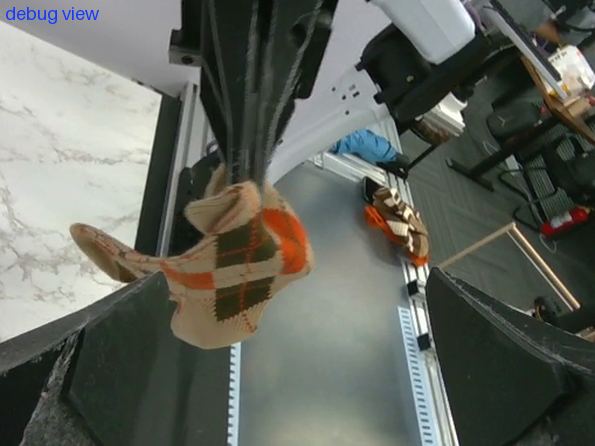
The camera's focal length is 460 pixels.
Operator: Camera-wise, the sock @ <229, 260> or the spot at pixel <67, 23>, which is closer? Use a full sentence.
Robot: Of the sock @ <229, 260> and the spot at pixel <67, 23>, the shallower in depth is the sock @ <229, 260>.
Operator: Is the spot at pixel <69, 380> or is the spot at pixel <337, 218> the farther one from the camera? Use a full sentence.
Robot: Of the spot at pixel <69, 380> and the spot at pixel <337, 218>, the more distant from the viewpoint is the spot at pixel <337, 218>.
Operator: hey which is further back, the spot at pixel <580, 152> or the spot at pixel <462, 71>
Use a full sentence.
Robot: Between the spot at pixel <580, 152> and the spot at pixel <462, 71>, the greater distance from the camera belongs to the spot at pixel <580, 152>.
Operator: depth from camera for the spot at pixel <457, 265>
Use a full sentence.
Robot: The distance between the lens and the spot at pixel <457, 265> is 2644 mm.
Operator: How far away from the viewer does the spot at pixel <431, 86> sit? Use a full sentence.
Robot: The spot at pixel <431, 86> appears at a camera distance of 486 mm.
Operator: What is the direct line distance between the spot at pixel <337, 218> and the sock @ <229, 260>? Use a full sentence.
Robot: The segment joining the spot at pixel <337, 218> and the sock @ <229, 260> has a length of 711 mm.
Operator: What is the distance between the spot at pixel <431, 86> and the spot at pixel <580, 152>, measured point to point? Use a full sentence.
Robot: Taking depth into account, the spot at pixel <431, 86> and the spot at pixel <580, 152> are 3929 mm apart.
